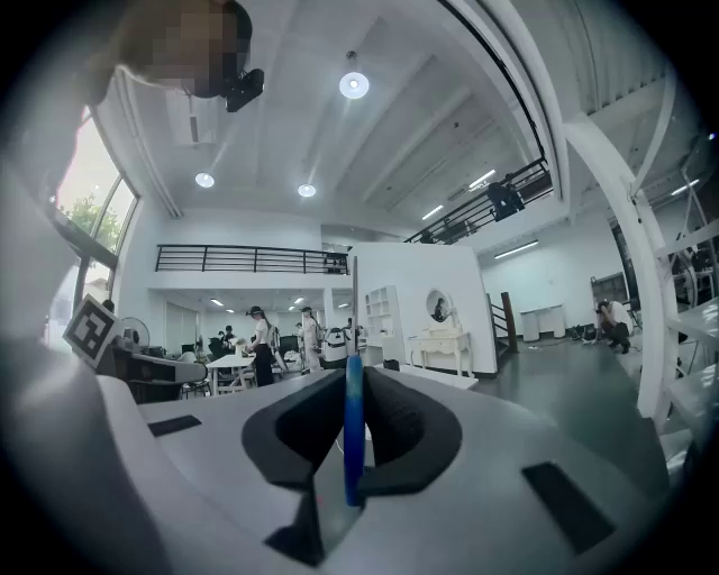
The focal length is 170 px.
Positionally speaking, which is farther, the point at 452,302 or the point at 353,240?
the point at 353,240

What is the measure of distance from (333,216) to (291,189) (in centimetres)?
180.3

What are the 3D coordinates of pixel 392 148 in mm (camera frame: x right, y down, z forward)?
(1110, -4260, 4431)

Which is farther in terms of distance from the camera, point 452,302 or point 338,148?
point 338,148

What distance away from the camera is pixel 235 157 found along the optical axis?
3588mm

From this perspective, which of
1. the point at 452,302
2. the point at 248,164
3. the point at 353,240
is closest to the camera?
the point at 452,302

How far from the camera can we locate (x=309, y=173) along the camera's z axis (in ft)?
15.92

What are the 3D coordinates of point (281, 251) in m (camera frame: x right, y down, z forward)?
(-2.308, -1.015, 4.857)

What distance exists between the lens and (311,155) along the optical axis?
4231 mm

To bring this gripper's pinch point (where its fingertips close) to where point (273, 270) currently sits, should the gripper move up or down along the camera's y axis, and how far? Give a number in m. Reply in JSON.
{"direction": "up", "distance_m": 0.476}

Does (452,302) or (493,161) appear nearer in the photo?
(452,302)

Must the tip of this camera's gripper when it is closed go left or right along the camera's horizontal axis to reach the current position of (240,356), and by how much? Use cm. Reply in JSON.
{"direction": "left", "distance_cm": 163.8}

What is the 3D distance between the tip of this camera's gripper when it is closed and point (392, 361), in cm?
117.1

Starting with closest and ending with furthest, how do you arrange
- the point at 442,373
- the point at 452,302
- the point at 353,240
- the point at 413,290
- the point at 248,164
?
the point at 442,373 → the point at 452,302 → the point at 413,290 → the point at 248,164 → the point at 353,240

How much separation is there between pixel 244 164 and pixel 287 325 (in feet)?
24.51

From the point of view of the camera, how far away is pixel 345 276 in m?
5.64

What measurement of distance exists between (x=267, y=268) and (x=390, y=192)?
537.6cm

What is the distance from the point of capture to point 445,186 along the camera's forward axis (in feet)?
19.09

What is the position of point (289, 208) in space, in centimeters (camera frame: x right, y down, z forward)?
(-237.2, -265.5, 539.6)

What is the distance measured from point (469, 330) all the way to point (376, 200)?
6.17 m

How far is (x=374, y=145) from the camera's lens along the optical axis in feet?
14.11

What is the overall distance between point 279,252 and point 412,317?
165.26 inches

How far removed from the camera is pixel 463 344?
7.098 feet

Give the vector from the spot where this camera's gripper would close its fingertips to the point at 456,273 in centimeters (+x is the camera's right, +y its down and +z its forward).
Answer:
(162.1, -22.9, 241.2)

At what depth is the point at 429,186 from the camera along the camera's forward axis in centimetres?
589.4

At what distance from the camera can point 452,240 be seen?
13.410 feet

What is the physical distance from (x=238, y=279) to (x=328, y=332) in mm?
2780
